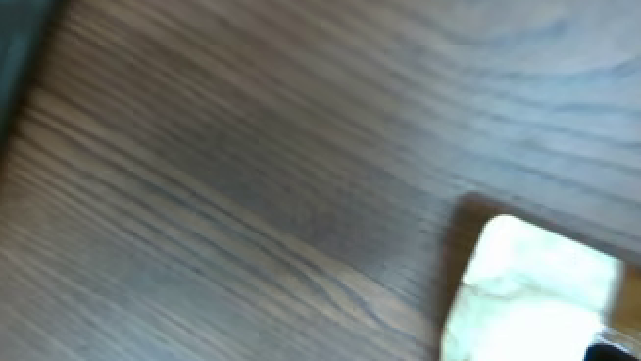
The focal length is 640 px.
Between the spot at pixel x=571, y=344 and the spot at pixel x=193, y=252, the greater distance from the camera belongs to the spot at pixel x=193, y=252.
The depth of the spot at pixel x=212, y=358 is 26.7 centimeters.
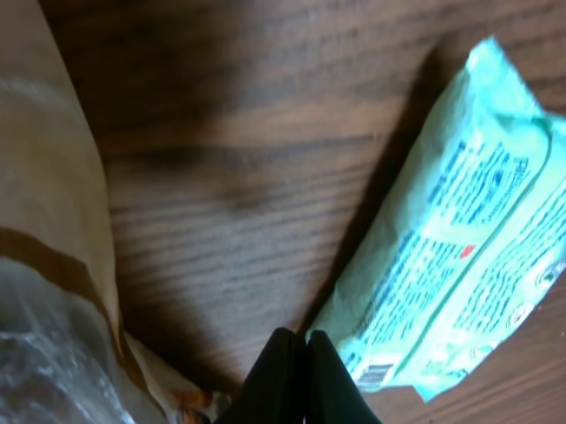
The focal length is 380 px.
Between the spot at pixel x=495, y=320 and the spot at pixel x=133, y=25, the greater distance from the camera belongs to the spot at pixel x=495, y=320.
The depth of the spot at pixel x=37, y=243 is 7.2 centimeters.
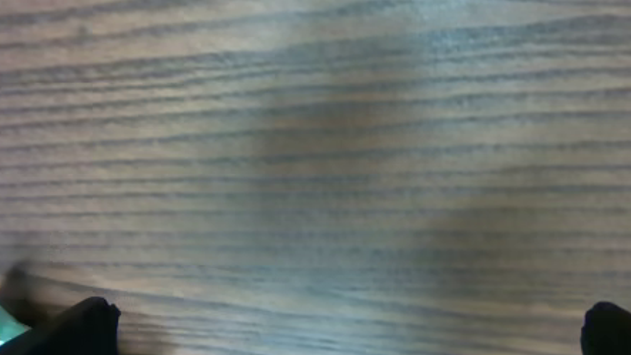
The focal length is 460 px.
The depth of the spot at pixel x=482, y=127 is 17.4 centimeters.
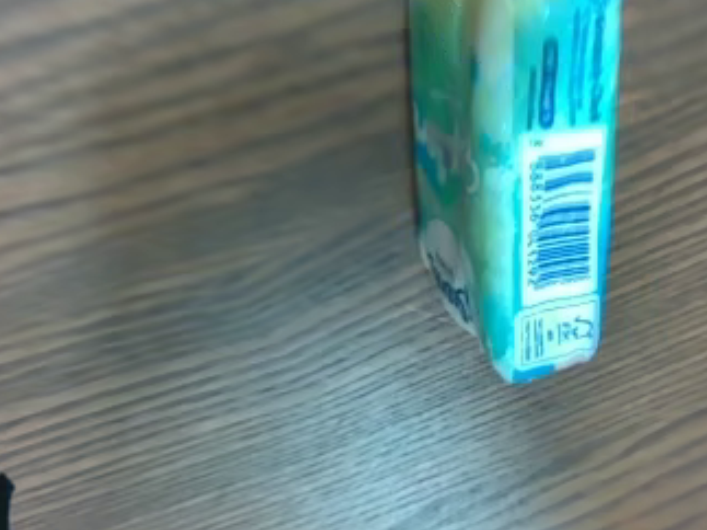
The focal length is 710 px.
The depth of the spot at pixel x=600, y=198 is 12.7 centimeters.
